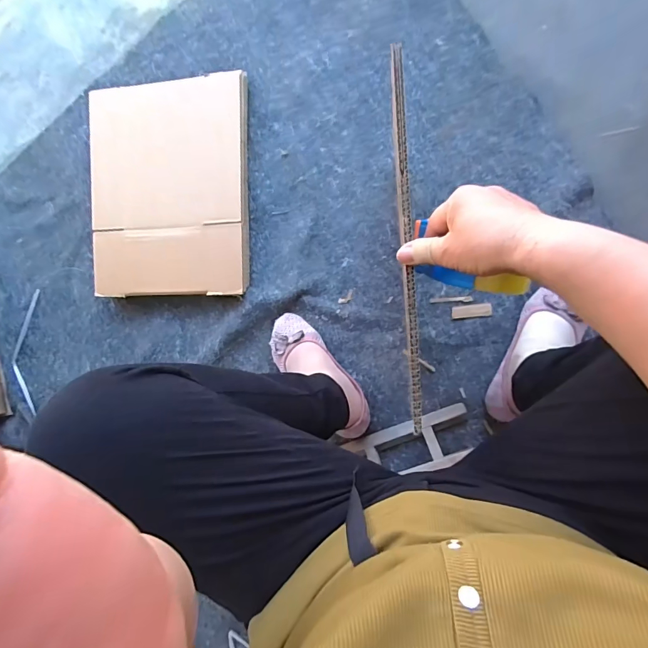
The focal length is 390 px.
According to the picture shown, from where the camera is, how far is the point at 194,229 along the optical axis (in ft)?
2.30

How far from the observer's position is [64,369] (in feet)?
2.65

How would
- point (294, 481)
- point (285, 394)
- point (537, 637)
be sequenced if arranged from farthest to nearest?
point (285, 394), point (294, 481), point (537, 637)

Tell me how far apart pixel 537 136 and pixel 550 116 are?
0.04 m

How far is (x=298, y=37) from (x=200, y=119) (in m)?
0.23

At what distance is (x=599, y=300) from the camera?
250mm

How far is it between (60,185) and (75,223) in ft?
0.31

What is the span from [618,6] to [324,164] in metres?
0.52

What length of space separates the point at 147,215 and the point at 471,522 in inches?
27.91

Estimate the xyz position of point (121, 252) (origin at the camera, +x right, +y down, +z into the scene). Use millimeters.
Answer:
(-374, -131, 722)

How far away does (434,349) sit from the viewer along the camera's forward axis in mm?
668

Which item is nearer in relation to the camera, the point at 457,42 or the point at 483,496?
the point at 483,496

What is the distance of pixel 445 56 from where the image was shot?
679mm

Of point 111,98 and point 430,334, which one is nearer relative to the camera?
point 430,334

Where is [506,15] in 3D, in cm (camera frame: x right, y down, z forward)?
(30.9, -51.9, 67.0)

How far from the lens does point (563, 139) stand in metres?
0.64

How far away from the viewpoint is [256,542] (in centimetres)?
35.4

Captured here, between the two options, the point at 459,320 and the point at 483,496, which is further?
the point at 459,320

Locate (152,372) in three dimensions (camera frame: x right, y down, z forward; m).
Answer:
(-0.153, 0.044, 0.345)

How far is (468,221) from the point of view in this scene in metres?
0.32

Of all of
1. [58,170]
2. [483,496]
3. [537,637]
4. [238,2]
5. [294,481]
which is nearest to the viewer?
[537,637]

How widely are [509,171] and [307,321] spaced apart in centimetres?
42.5

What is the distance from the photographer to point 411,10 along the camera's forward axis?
68.3 cm
